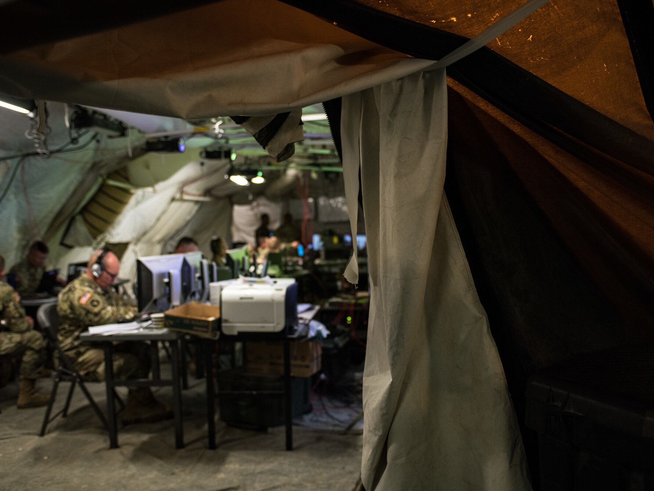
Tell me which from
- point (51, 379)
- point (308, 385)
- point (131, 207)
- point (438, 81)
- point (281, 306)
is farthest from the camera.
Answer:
point (131, 207)

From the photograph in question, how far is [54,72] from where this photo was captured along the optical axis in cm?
133

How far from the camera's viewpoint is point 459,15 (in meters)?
1.48

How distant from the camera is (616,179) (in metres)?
1.62

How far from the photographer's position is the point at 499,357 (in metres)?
1.61

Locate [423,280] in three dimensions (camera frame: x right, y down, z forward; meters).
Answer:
(0.30, 0.11, 1.53)

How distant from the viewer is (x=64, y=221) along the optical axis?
771 cm

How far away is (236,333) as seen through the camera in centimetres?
382

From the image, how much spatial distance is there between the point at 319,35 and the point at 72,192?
678 centimetres

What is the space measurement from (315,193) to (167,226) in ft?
14.5

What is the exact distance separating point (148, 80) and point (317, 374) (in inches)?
172

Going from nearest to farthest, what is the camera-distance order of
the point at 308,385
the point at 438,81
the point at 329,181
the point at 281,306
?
1. the point at 438,81
2. the point at 281,306
3. the point at 308,385
4. the point at 329,181

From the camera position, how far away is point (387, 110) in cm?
157

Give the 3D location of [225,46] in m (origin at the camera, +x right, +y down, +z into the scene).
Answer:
(-0.31, -0.60, 1.49)

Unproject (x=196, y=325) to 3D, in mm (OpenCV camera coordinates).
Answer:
(-1013, 623, 3805)

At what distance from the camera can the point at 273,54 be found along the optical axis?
1.47 m

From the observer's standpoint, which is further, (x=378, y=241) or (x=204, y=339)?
(x=204, y=339)

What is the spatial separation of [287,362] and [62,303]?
2185mm

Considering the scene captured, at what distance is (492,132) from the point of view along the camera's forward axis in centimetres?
170

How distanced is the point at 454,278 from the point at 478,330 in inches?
7.1

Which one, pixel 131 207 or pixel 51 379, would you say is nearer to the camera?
pixel 51 379

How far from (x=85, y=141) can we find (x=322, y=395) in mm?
4400

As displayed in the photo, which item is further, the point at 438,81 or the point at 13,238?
the point at 13,238
